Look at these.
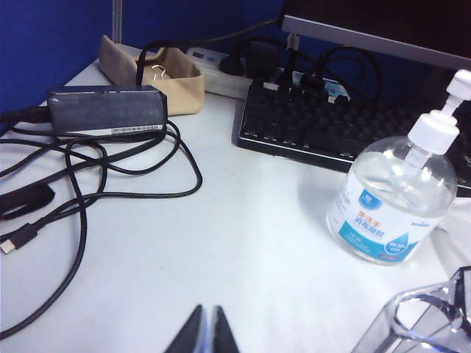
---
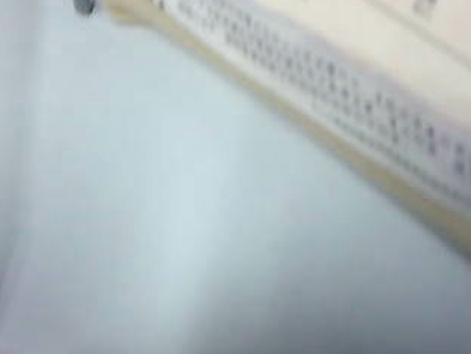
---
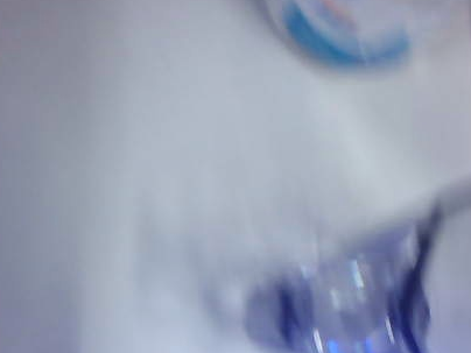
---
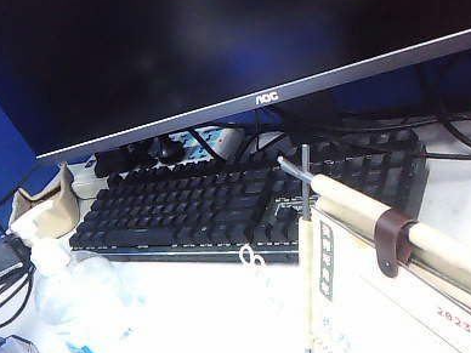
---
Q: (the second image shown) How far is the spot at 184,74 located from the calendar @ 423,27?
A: 0.11 meters.
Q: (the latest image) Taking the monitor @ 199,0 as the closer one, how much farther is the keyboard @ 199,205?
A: 0.13 meters.
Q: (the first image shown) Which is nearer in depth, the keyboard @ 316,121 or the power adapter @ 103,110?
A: The power adapter.
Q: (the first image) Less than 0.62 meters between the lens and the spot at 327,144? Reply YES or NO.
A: YES.
